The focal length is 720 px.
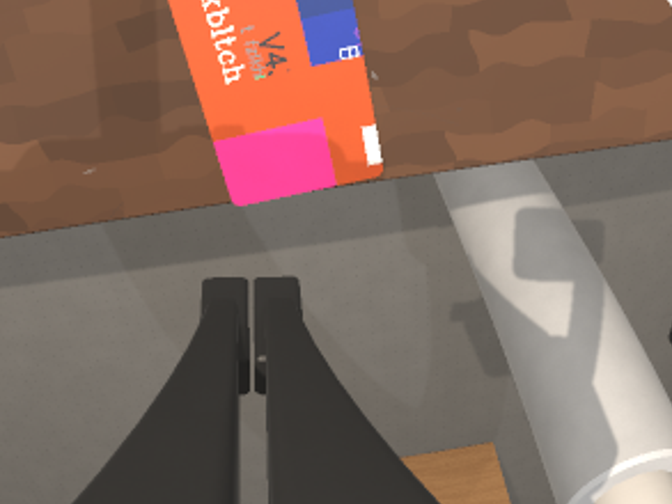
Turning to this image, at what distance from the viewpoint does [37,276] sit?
1206mm

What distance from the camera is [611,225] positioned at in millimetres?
1293

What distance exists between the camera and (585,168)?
120.4 centimetres

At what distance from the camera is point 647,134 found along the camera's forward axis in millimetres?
254

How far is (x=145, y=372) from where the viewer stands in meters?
1.389

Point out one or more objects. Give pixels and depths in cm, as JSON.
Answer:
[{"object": "card", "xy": [278, 69], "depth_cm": 22.1}]

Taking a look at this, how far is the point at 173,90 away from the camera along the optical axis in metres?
0.221

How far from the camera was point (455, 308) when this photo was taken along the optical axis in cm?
137.2

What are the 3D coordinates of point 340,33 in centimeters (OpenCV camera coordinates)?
(0.2, -6.7, 21.6)

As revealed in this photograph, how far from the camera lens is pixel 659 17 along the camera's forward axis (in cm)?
22.4
